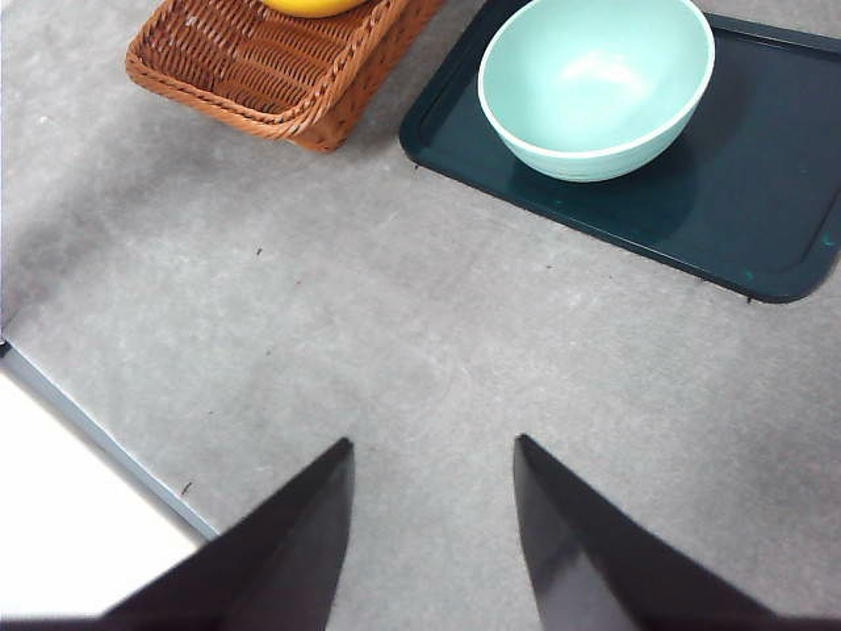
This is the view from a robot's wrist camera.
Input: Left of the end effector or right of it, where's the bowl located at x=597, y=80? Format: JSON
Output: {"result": "right"}
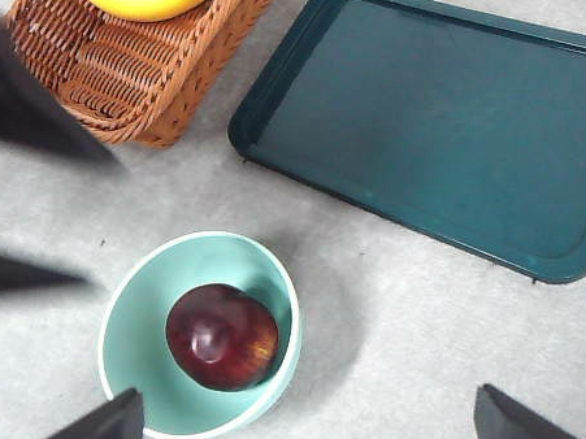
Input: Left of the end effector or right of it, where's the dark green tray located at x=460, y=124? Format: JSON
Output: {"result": "right"}
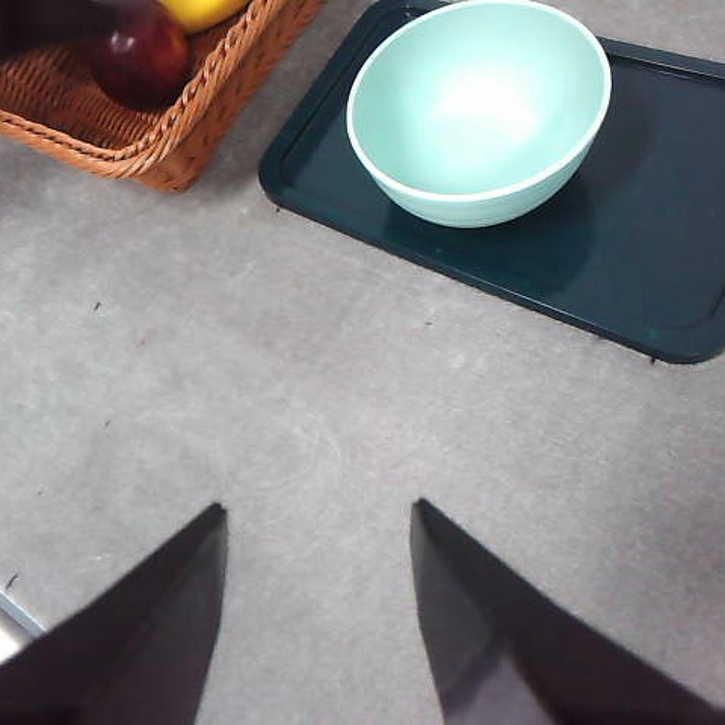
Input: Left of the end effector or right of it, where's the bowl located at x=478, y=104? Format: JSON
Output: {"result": "right"}
